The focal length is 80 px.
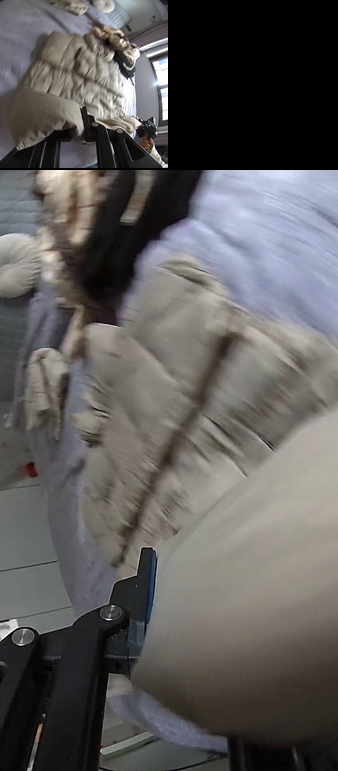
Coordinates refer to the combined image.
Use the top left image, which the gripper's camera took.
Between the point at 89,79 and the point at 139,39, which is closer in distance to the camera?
the point at 89,79

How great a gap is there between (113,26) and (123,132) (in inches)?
61.80

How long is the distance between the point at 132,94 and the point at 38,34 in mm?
924

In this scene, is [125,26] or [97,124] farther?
[125,26]

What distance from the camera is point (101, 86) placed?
37.3 centimetres

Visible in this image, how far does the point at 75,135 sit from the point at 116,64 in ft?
2.150

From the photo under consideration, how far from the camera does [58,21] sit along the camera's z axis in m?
0.354

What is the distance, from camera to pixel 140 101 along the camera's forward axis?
1.041 m

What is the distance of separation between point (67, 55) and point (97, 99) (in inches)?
8.37

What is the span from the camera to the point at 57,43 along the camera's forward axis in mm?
272

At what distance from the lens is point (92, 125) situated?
0.249 ft

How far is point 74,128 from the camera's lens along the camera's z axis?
67mm

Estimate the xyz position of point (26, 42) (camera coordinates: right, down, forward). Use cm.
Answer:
(-22.0, -16.7, 22.0)

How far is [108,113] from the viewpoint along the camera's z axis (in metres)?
0.345

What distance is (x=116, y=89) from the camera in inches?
17.69

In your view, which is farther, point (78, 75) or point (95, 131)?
point (78, 75)

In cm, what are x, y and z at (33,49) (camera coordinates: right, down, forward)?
(-18.6, -13.2, 23.8)
